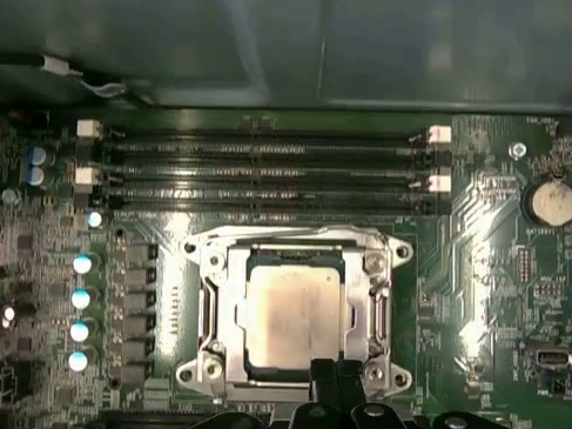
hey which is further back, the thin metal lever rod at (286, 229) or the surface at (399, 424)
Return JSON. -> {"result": "thin metal lever rod at (286, 229)"}
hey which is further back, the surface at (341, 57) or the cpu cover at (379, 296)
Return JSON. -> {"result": "cpu cover at (379, 296)"}
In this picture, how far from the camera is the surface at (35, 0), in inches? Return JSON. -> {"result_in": 5}
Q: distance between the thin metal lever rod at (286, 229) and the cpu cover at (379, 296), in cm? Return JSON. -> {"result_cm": 5}
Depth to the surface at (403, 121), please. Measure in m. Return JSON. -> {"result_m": 0.21}
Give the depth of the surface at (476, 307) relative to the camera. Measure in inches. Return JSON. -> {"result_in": 8}
